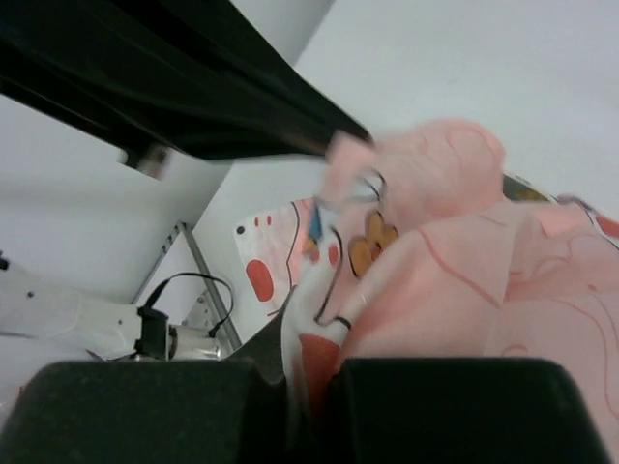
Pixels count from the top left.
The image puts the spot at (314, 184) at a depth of 585 millimetres.
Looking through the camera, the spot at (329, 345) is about 87 millimetres away.
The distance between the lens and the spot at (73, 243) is 787 millimetres.
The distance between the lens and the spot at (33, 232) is 741 millimetres.
